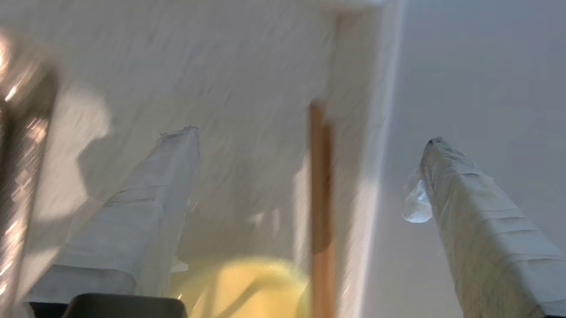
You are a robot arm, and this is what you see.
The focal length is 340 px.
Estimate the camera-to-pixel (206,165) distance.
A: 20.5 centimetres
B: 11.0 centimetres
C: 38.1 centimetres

A

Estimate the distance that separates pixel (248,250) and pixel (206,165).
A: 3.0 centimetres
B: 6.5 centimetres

B

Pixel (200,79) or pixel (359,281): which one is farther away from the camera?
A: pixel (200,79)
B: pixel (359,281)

B

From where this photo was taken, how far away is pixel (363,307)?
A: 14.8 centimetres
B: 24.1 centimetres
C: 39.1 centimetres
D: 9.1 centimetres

B

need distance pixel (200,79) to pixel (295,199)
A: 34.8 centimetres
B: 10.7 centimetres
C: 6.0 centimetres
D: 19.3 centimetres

B

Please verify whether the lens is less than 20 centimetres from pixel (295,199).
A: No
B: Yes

A

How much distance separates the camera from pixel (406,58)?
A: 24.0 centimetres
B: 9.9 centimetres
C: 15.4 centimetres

A

